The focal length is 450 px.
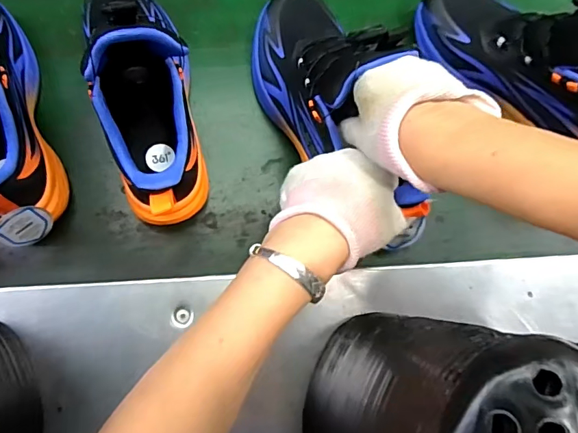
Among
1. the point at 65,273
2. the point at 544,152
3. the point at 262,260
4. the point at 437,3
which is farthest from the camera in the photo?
the point at 437,3

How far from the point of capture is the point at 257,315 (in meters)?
0.274

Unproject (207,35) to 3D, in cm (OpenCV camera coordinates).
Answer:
(-8.8, -19.1, 46.5)

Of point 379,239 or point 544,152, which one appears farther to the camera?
point 379,239

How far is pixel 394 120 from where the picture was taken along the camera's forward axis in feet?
0.941

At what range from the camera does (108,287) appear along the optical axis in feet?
1.251

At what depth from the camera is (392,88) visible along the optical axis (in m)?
0.293

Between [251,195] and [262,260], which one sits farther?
[251,195]

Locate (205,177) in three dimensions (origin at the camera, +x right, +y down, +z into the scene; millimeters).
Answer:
(-81, -37, 419)

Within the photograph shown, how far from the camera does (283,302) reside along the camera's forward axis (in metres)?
0.279

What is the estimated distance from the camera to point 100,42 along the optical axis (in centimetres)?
28.9

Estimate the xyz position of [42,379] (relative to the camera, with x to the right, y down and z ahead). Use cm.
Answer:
(-21.0, 13.9, 35.9)

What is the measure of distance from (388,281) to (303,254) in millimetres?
163

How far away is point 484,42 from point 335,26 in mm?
133

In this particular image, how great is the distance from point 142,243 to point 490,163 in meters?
0.304

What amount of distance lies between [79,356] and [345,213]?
0.256 m

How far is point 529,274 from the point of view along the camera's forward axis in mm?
443

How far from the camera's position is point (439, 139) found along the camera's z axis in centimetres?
26.7

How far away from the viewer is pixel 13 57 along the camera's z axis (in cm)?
38.6

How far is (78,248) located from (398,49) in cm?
32.7

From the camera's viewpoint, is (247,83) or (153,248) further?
(247,83)

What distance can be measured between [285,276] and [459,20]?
12.52 inches

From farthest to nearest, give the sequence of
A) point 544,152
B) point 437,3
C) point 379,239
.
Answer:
point 437,3
point 379,239
point 544,152
